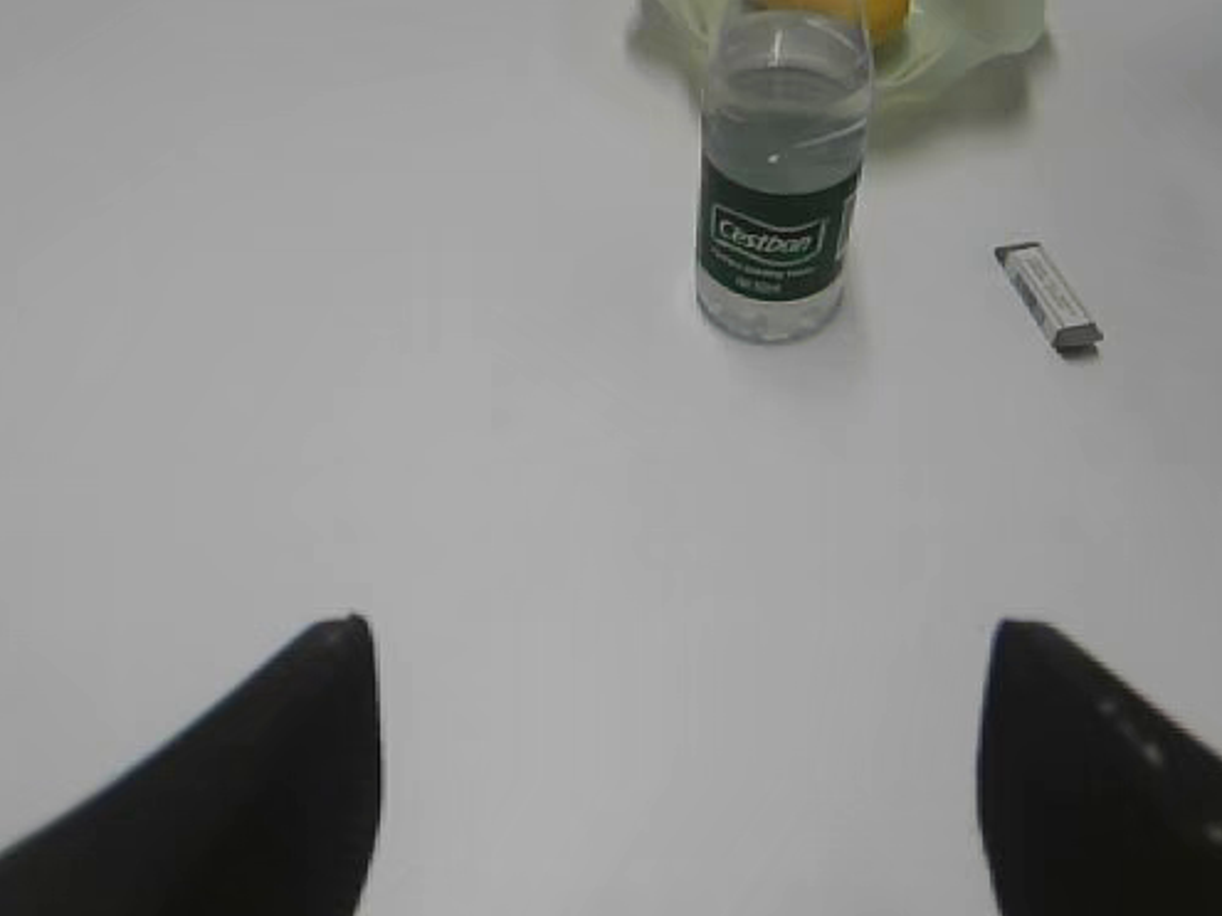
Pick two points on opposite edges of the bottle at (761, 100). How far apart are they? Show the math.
Real size ≈ 5.6 cm
Endpoints: (704, 96), (868, 110)
Apparent size = √((868 − 704)² + (110 − 96)²) = 165 px
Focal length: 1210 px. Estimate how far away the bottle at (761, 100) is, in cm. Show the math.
Distance = focal length × real size ÷ apparent size = 1210 × 5.6 ÷ 165 = 41.1 cm
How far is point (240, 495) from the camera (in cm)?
42.5
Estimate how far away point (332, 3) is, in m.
0.63
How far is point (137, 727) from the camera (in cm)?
36.8
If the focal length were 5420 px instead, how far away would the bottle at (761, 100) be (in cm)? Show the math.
Distance = focal length × real size ÷ apparent size = 5420 × 5.6 ÷ 165 = 184.0 cm
